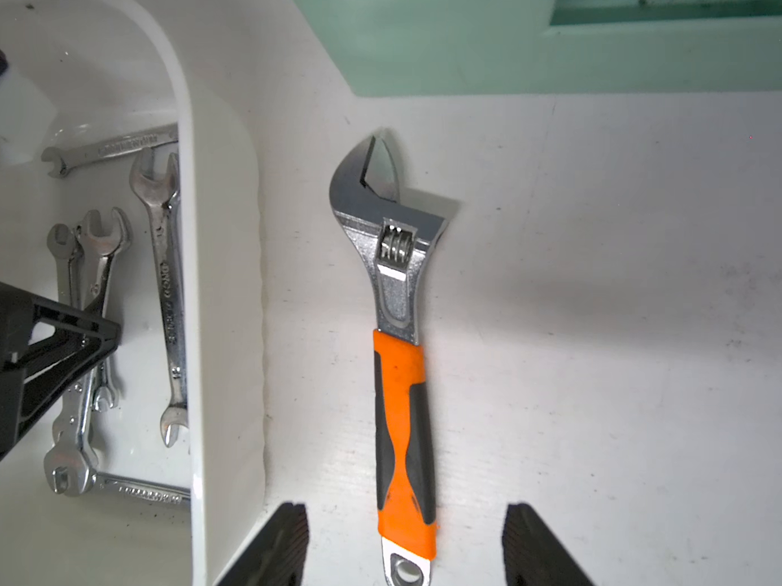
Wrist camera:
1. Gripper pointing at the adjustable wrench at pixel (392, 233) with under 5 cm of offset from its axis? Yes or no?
yes
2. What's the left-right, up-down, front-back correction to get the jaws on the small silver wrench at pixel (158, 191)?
The small silver wrench at pixel (158, 191) is 12.5 cm left, 5.0 cm up and 14.0 cm forward.
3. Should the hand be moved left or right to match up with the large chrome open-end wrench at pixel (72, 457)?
I'd say left.
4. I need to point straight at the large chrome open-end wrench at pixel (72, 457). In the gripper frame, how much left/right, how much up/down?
The alignment correction needed for the large chrome open-end wrench at pixel (72, 457) in the end effector's frame is 18.8 cm left and 8.2 cm down.
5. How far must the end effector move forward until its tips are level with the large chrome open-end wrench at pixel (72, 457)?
Around 9.7 cm to go.
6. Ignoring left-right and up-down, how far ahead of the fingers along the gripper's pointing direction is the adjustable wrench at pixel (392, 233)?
Estimated 10.3 cm.
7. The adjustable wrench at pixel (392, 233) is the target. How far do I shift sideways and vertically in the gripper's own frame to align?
The sideways and vertical offset from the gripper's axis to the adjustable wrench at pixel (392, 233) is 0.2 cm left and 4.0 cm up.
